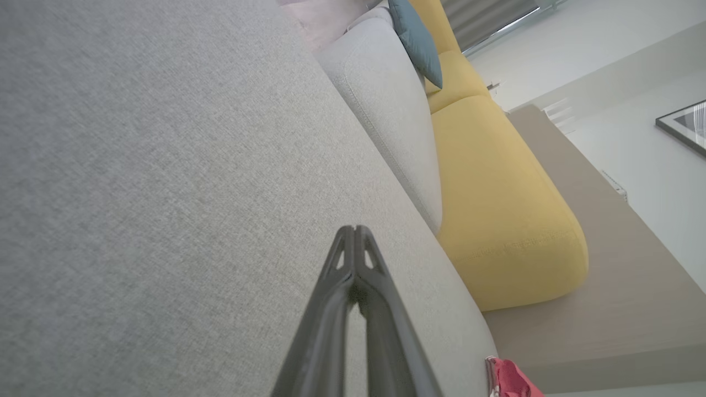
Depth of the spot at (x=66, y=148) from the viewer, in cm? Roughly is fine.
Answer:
approximately 11 cm
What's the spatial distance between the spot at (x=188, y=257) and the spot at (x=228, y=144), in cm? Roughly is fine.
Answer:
approximately 8 cm
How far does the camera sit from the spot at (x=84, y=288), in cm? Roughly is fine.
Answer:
approximately 11 cm
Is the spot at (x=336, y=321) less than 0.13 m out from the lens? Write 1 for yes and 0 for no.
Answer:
1
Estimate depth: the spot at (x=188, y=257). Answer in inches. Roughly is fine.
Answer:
approximately 6 in
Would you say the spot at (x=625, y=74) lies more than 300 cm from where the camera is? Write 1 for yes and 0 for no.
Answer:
0
